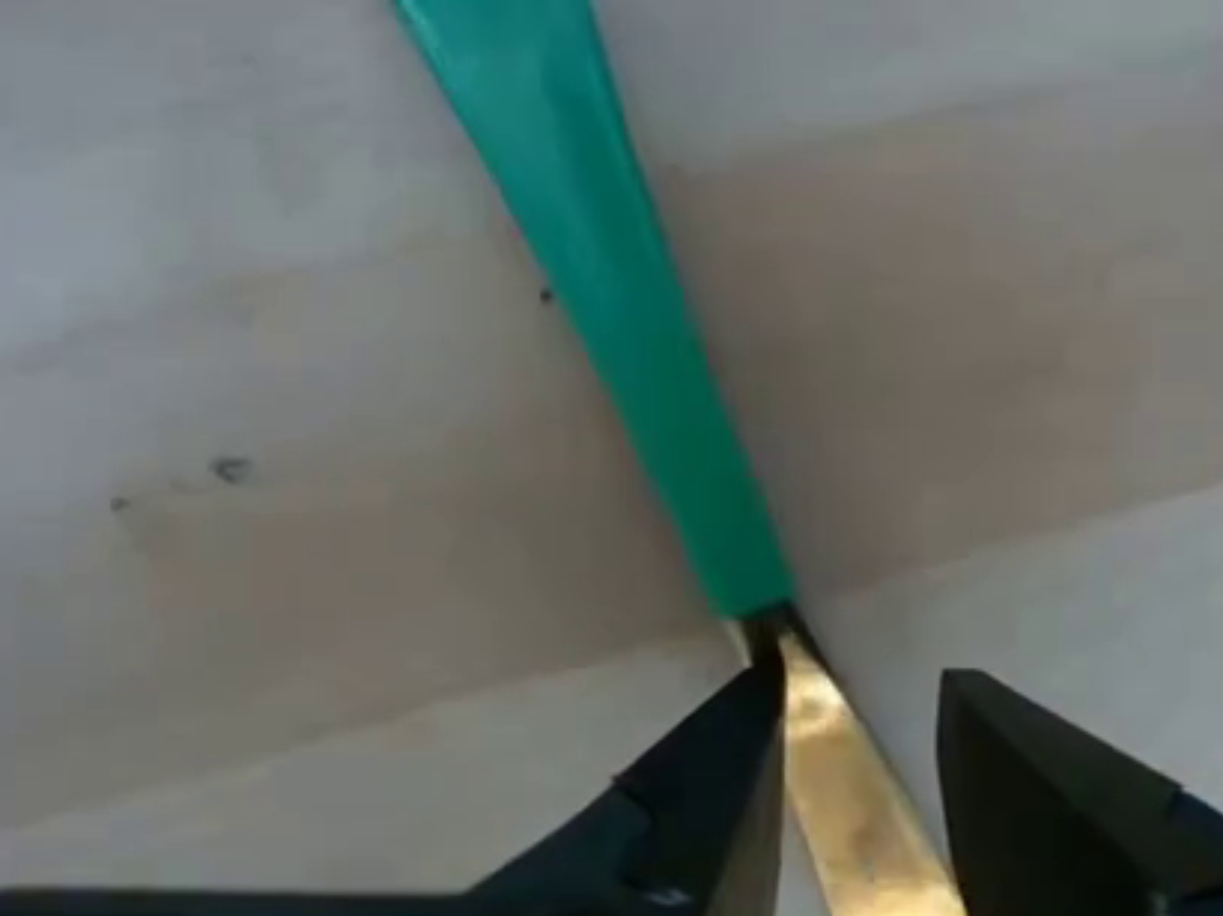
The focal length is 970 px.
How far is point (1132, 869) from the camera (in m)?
0.061
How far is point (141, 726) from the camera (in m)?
0.106
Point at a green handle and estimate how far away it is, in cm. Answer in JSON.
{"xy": [627, 329], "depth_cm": 9.8}
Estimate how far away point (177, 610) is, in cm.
10.2
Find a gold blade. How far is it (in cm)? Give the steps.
Position in the image: (866, 866)
Endpoints: (817, 879), (930, 839)
Size in pixels = √((930 - 817)² + (879 - 839)²) = 120 px
Actual size ≈ 1.5 cm
Distance = focal length × actual size / size in pixels = 970 × 1.5 / 120 = 12.1 cm
